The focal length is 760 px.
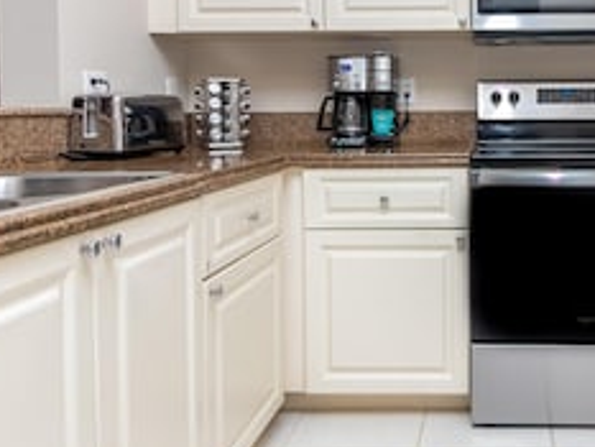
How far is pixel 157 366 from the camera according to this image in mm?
1595

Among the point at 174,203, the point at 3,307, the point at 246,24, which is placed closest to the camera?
the point at 3,307

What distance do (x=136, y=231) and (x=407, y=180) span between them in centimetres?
108

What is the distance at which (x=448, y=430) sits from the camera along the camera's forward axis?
7.74ft

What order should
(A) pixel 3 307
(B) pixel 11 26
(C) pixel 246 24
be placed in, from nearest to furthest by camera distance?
(A) pixel 3 307, (B) pixel 11 26, (C) pixel 246 24

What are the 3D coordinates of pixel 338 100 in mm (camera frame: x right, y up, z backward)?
(153, 441, -2746)

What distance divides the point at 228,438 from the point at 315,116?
1.34m

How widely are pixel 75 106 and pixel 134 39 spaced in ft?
1.58

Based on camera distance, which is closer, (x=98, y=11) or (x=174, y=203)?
(x=174, y=203)

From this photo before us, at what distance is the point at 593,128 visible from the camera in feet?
8.43

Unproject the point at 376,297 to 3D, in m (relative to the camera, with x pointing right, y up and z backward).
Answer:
(0.26, -0.23, -2.44)

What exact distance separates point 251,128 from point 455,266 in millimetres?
1040

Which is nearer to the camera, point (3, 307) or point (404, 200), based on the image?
point (3, 307)

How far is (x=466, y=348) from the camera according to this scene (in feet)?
7.84

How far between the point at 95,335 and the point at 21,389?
20cm

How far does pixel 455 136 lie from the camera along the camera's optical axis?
111 inches

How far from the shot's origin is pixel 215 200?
188 cm

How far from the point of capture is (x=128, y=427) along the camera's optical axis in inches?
58.5

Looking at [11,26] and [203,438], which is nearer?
[203,438]

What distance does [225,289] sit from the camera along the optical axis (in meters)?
1.97

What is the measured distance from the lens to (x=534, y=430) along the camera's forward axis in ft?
7.53

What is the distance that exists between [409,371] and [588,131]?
104cm

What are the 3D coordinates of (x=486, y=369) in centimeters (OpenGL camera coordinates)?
(58, -44, -232)
